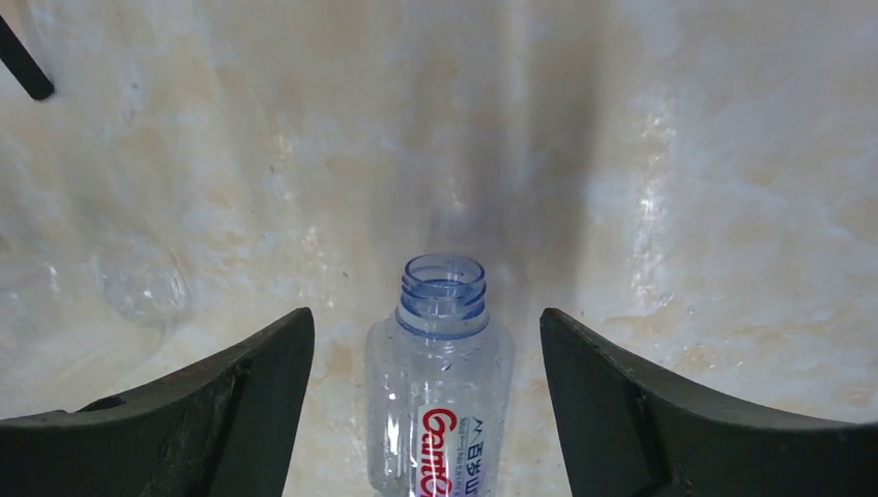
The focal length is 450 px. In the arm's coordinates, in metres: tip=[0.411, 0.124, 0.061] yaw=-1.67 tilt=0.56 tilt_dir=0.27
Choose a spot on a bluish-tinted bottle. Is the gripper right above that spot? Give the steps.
Bluish-tinted bottle: pixel (440, 351)
Where the gripper would land: (433, 301)
Offset right in the picture ≈ 0.004 m
Offset up in the picture ≈ -0.016 m
Picture right, in the arm's axes = (cos(yaw), sin(yaw)) = (cos(-1.67), sin(-1.67)) = (-0.099, -0.995)
Picture up, in the arm's axes = (-sin(yaw), cos(yaw)) = (0.995, -0.099)
Move = offset right · picture right + offset up · picture up = 0.004 · (-0.099, -0.995) + (-0.016) · (0.995, -0.099) = (-0.016, -0.002) m
Target = tip + move = (0.411, 0.124) + (-0.016, -0.002) = (0.395, 0.122) m
Distance to move = √((-0.016)² + (-0.002)²) = 0.016 m
Lined up (within 0.02 m)? 0.016 < 0.02, so yes
